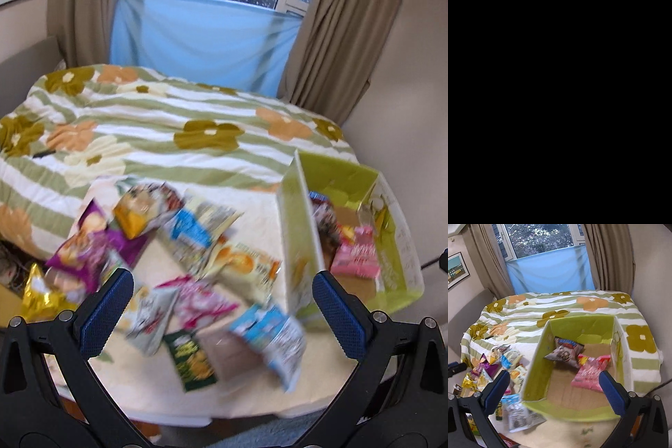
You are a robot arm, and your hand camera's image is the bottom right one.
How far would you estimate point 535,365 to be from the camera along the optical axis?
11.29 inches

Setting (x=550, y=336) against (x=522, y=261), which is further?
(x=522, y=261)

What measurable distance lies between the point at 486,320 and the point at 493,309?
201 millimetres

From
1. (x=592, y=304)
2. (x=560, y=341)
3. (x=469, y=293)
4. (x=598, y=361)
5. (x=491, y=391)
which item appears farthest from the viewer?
(x=469, y=293)

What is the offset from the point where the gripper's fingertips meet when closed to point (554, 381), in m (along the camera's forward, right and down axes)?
(0.214, -0.010, 0.114)

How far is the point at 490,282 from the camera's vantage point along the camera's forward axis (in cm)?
127.3

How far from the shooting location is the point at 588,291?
3.951 ft

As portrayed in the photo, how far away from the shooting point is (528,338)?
0.816 m

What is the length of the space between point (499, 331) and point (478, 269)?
1.251 metres

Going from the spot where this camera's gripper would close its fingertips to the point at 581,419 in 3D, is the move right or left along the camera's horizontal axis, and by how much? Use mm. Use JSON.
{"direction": "right", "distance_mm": 51}

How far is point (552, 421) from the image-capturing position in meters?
0.248

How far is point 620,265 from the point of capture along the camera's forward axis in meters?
0.927

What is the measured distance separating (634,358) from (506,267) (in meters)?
1.912

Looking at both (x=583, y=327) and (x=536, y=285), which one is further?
(x=536, y=285)

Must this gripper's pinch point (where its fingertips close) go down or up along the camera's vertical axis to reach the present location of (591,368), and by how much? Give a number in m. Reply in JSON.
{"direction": "down", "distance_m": 0.049}

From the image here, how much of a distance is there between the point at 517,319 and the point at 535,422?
1.011 m

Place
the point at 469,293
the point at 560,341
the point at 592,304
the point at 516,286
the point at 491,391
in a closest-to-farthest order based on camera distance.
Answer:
1. the point at 491,391
2. the point at 560,341
3. the point at 592,304
4. the point at 469,293
5. the point at 516,286

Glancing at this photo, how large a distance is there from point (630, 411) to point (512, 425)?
30.0 cm

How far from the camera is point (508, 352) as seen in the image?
1.306 ft

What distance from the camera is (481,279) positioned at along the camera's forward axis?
1.218 m

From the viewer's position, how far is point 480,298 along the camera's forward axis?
1211mm

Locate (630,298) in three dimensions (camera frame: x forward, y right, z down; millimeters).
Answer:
(968, 827, -448)

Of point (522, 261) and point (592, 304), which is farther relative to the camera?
point (522, 261)

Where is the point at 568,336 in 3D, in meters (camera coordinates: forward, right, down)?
(0.421, 0.032, 0.004)

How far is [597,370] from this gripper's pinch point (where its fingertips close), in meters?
0.189

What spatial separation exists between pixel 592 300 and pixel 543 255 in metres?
0.975

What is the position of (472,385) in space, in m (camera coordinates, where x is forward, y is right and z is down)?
(0.328, -0.414, 0.228)
